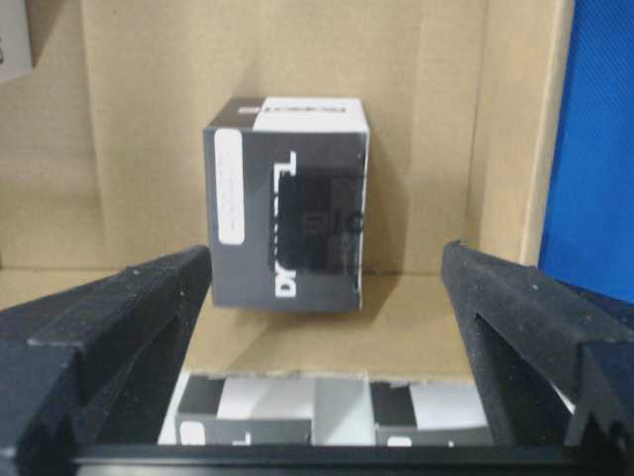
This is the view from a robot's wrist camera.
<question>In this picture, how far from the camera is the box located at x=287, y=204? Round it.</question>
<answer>About 19cm from the camera.</answer>
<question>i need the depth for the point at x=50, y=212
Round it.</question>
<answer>Estimated at 25cm.</answer>
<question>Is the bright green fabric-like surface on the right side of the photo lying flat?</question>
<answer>The surface on the right side is blue, not green.</answer>
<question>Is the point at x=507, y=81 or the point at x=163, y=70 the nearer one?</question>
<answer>The closer one is the point at x=507, y=81.</answer>
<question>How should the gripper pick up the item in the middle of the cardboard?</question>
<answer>Close the fingers gently on its left and right sides, then lift it straight up without squeezing hard enough to crush it.</answer>
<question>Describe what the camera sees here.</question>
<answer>A small, mostly black box with white markings sits on brown cardboard, between two dark gripper fingers. More black and white boxes are partly visible along the bottom, and a bit of another pale item shows at the upper left. A blue surface runs down the right side.</answer>
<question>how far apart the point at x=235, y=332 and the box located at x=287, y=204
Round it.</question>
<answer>approx 5cm</answer>
